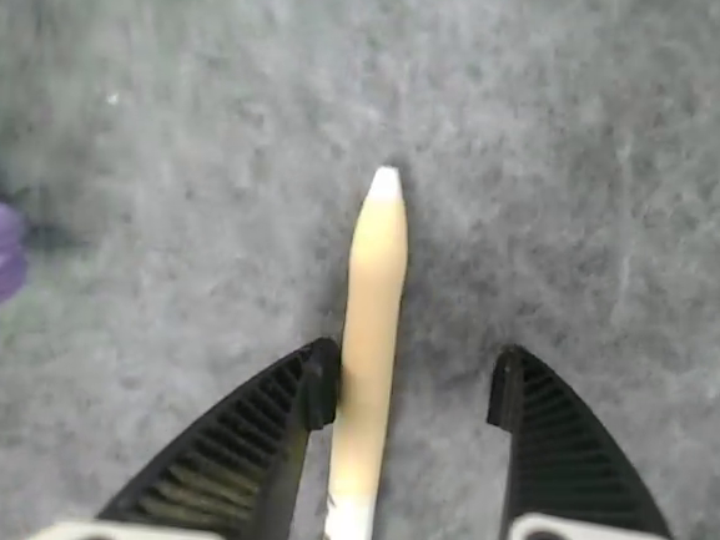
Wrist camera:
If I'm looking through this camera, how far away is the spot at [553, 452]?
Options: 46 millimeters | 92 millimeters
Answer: 92 millimeters
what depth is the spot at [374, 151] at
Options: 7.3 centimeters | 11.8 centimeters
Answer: 11.8 centimeters
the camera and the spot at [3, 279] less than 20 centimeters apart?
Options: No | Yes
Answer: Yes
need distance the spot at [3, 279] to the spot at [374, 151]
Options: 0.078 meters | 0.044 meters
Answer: 0.078 meters
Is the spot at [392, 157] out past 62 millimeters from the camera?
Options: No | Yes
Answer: Yes
